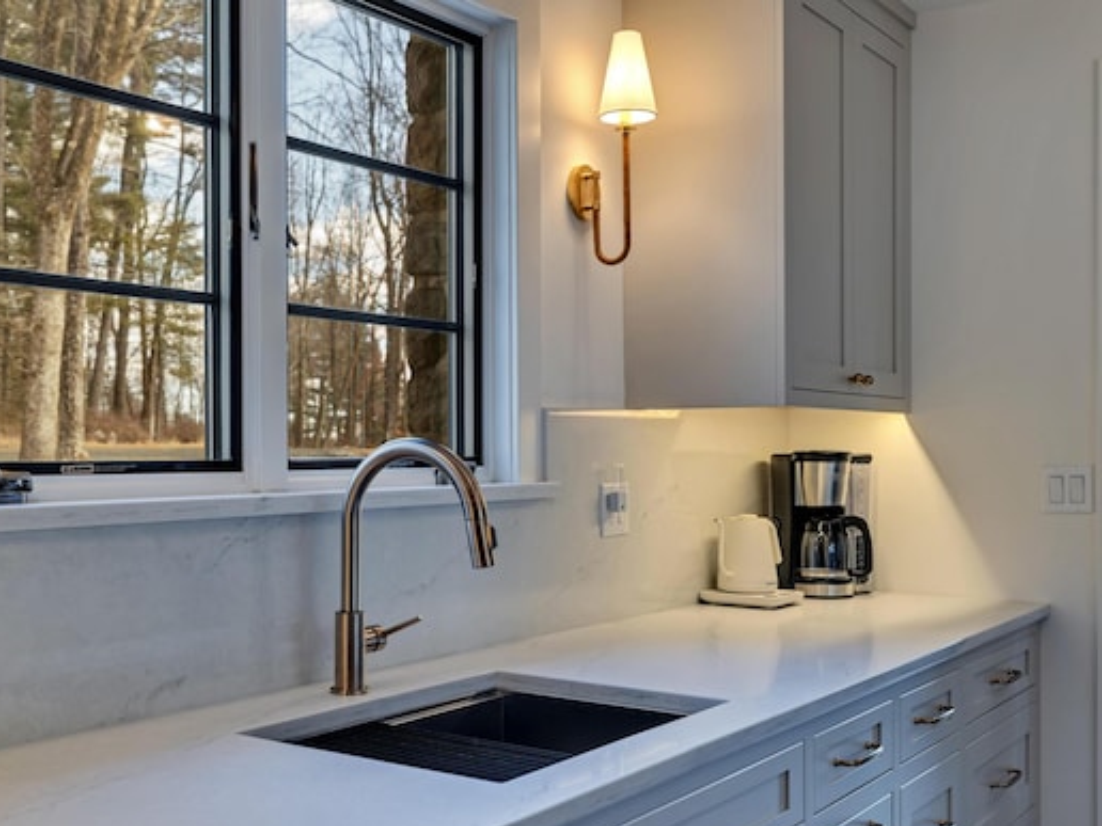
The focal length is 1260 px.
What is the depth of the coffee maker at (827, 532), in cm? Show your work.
Edges: (812, 450), (829, 597)
Physical size ≈ 36.6 cm
Size in pixels = √((829 - 812)² + (597 - 450)²) = 148 px
Depth = focal length × physical size / size in pixels = 1260 × 36.6 / 148 = 311.6 cm
